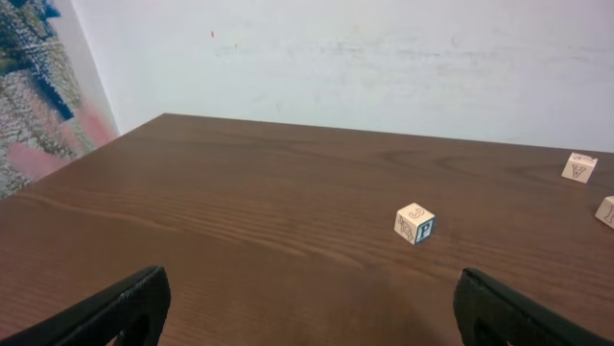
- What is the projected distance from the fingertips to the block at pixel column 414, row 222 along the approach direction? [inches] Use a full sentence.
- The approach depth from the fingertips to the block at pixel column 414, row 222 is about 8.3 in.
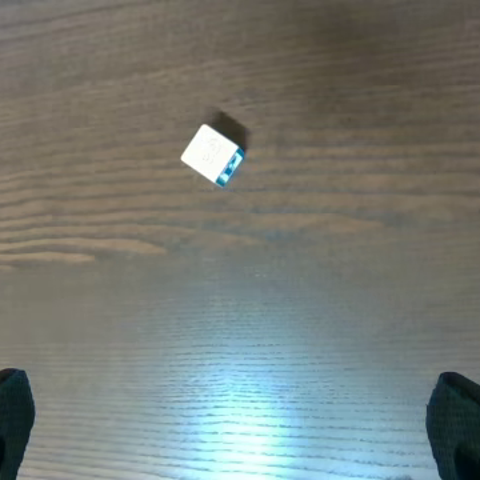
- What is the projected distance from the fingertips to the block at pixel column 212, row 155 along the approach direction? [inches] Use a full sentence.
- The approach depth from the fingertips to the block at pixel column 212, row 155 is about 8.7 in.
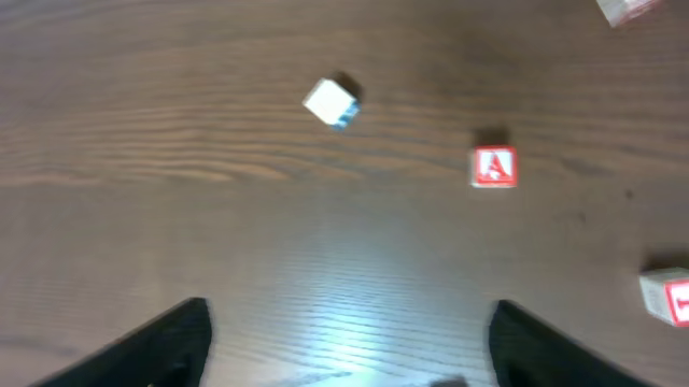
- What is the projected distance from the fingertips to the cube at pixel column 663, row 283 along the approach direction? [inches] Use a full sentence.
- The approach depth from the fingertips to the cube at pixel column 663, row 283 is about 4.9 in.
